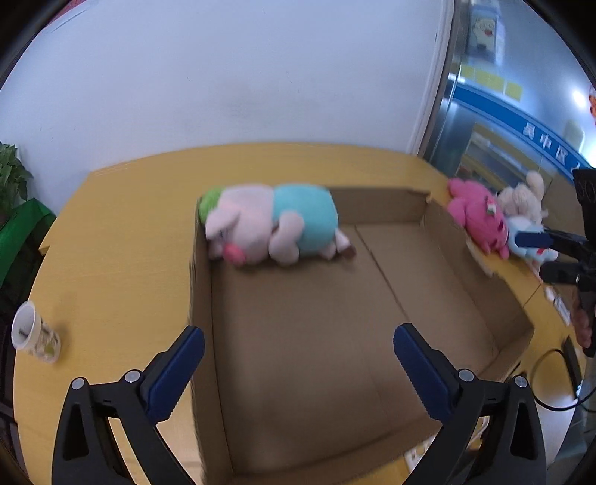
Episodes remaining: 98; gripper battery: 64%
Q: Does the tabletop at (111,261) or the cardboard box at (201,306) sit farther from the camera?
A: the tabletop
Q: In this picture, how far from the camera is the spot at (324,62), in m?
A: around 0.591 m
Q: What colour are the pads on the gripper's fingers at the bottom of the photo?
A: The pads on the gripper's fingers are dark blue.
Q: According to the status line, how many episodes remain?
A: 98 episodes
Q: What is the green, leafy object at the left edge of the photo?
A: It is a plant.
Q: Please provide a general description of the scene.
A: An open container made of brown cardboard rests on a yellowish wooden table, with a plush toy lying along its far edge. More plush toys sit to the right, and a small white cup stands on the left. Two gripper fingers extend into view from the bottom, and a pale wall rises behind the table.
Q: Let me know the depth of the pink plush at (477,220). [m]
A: around 0.440 m
